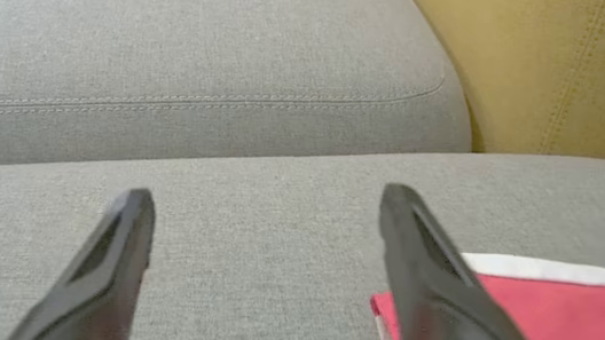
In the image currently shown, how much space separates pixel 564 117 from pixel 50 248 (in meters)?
0.39

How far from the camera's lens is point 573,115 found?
454mm

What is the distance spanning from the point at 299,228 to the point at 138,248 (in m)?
0.19

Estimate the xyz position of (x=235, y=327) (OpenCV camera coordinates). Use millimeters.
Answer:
(-27, 63, 224)

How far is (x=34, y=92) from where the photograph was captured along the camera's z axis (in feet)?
1.41

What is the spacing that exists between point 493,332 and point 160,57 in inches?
16.64

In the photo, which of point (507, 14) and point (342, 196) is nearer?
point (342, 196)

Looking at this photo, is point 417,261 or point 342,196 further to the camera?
point 342,196

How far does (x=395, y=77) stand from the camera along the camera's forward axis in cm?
48.1

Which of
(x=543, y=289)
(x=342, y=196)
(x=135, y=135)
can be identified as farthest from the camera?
(x=135, y=135)

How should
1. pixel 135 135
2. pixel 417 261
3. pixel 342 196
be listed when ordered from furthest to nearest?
pixel 135 135 > pixel 342 196 > pixel 417 261

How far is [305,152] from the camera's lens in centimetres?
45.9

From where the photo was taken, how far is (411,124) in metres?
0.48

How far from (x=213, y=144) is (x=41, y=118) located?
0.14 meters

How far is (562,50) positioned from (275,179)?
25.8 centimetres

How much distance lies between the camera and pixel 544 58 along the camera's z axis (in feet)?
1.48

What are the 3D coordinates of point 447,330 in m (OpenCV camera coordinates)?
(0.020, 0.023, 0.082)

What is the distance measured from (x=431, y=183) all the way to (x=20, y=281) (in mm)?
221

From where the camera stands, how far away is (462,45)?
1.802ft

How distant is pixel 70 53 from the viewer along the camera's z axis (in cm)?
45.4

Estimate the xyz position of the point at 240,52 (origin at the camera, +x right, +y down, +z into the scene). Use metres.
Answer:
(-0.053, -0.099, 0.470)

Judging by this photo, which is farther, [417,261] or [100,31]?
[100,31]

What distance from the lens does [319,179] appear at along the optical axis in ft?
1.07
